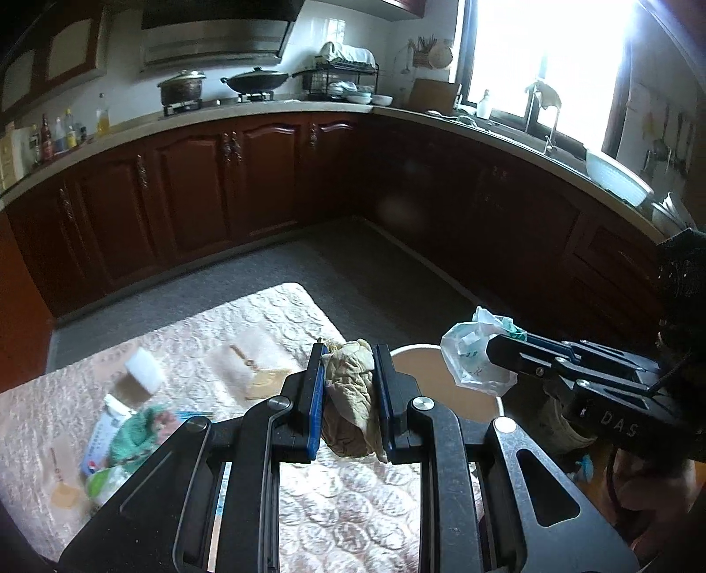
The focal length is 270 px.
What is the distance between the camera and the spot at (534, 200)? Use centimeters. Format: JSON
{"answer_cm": 84.5}
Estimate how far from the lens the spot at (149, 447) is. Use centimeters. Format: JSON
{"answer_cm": 18.2}
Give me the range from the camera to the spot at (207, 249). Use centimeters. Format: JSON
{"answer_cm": 124.6}
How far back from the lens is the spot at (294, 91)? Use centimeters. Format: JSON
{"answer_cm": 148.5}
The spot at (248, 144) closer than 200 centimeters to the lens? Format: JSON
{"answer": true}
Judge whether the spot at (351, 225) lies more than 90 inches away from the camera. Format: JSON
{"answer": false}
